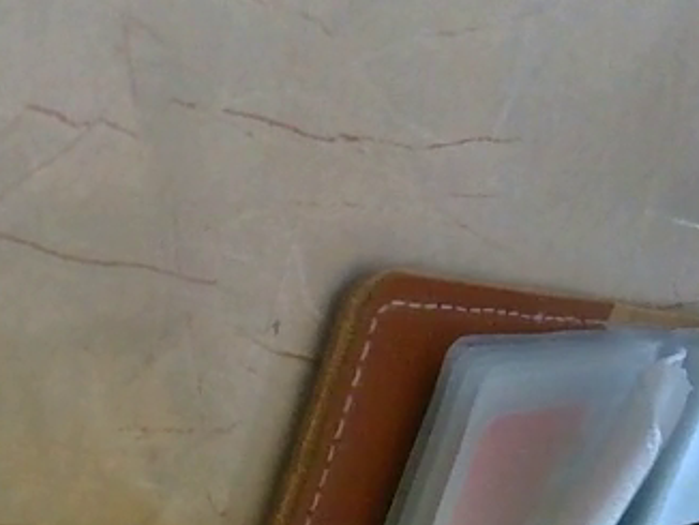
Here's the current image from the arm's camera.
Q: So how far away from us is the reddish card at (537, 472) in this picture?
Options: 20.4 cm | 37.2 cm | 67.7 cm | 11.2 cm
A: 11.2 cm
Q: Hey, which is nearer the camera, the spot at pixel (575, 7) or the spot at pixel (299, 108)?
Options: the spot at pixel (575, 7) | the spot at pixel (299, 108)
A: the spot at pixel (299, 108)
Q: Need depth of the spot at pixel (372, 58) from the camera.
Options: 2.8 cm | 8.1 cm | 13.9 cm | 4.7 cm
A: 8.1 cm
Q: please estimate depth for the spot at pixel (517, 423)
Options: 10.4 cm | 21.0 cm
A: 10.4 cm
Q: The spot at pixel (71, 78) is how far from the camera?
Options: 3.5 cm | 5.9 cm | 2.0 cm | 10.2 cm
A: 5.9 cm
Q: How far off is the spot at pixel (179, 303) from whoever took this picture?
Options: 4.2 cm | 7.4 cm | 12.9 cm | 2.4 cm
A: 7.4 cm
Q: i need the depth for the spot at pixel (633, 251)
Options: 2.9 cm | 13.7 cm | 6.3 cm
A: 13.7 cm
